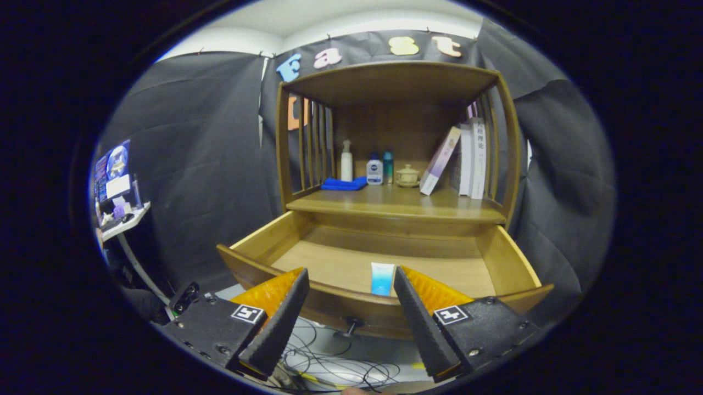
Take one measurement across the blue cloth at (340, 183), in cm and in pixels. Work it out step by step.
Physical size ≈ 15.6 cm
Opposite edges: (322, 184), (366, 183)
Size in pixels = √((366 - 322)² + (184 - 183)²) = 44 px
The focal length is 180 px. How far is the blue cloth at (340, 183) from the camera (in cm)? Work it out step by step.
Distance from the camera = focal length × physical size / size in pixels = 180 × 15.6 / 44 = 63.8 cm
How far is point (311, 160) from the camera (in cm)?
55.3
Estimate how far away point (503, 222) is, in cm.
27.0
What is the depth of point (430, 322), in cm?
6.2
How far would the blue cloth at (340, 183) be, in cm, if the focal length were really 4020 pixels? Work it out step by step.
Distance from the camera = focal length × physical size / size in pixels = 4020 × 15.6 / 44 = 1425.3 cm
